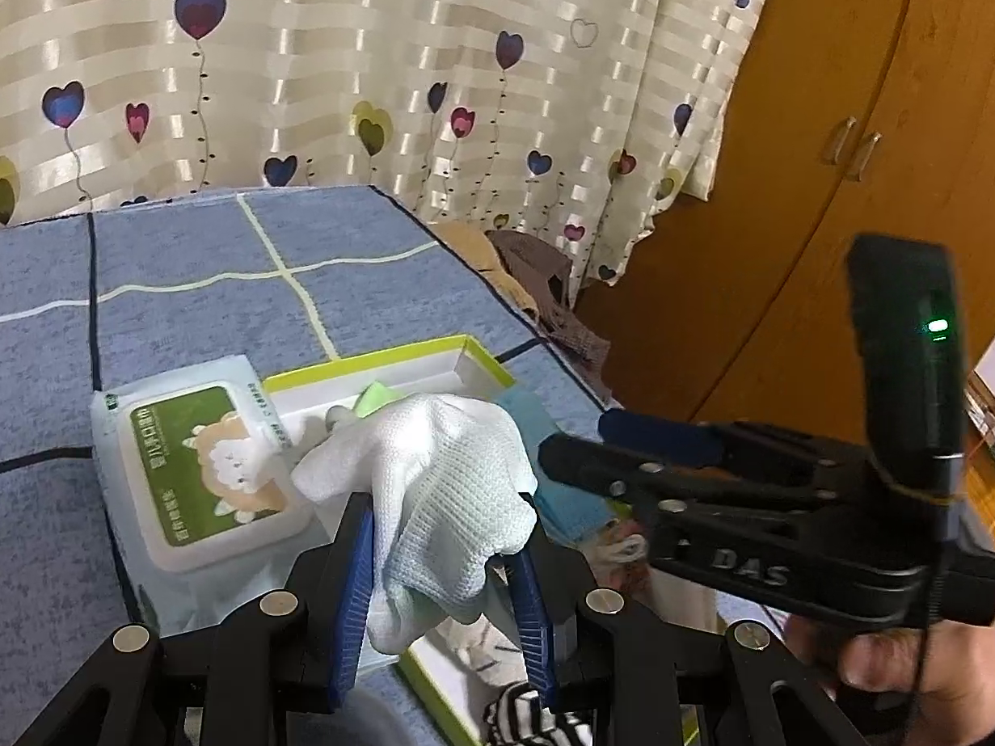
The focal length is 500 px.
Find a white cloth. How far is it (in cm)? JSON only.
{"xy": [444, 468], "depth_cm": 11.1}
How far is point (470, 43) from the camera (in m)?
0.590
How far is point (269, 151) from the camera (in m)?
0.541
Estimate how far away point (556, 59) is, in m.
0.673
